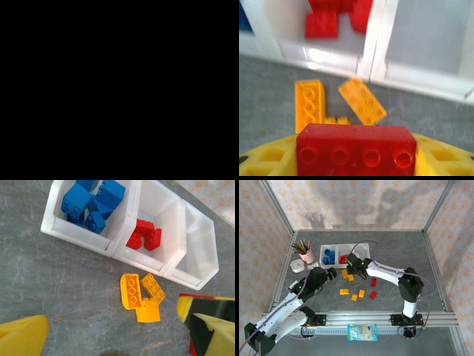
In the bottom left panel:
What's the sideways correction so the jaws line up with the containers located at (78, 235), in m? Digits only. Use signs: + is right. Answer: -0.061
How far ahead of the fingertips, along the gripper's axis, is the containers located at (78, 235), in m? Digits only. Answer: 0.157
